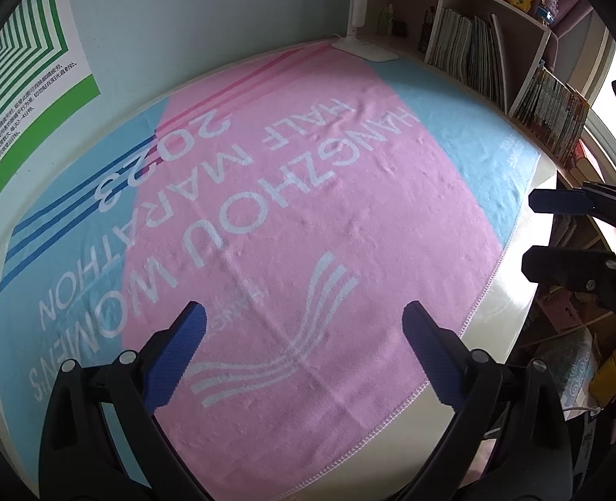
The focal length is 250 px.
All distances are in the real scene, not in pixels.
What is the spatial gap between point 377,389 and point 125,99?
23.42 inches

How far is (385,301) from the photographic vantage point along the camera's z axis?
195 mm

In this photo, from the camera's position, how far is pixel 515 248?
0.722 feet

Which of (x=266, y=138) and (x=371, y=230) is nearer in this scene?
(x=371, y=230)

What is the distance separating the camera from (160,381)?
0.065m

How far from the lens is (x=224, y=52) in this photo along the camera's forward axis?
1.271ft

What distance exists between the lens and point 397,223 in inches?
9.00

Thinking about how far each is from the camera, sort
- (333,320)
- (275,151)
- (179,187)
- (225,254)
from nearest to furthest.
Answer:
(333,320)
(225,254)
(179,187)
(275,151)

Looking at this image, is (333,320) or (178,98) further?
(178,98)

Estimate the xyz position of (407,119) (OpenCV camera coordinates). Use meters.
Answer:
(0.150, -0.195, 0.311)

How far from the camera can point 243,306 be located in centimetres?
19.2

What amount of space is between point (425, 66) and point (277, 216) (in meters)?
0.571

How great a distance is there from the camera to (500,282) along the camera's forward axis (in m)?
0.202

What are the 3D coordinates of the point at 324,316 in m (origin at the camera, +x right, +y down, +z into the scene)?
(0.013, 0.052, 0.190)

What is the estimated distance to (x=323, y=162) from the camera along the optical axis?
0.858 feet

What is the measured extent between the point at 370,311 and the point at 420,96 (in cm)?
39.3

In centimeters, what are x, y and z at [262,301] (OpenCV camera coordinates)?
(-3.7, 4.2, 19.4)

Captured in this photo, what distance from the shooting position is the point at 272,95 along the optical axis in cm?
33.0

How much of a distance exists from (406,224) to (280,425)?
8.25 inches

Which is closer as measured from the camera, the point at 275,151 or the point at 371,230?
the point at 371,230

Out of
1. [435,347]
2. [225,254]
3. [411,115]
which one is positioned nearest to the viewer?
[435,347]

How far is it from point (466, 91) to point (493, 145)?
21.7 centimetres

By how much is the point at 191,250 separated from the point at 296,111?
0.775ft
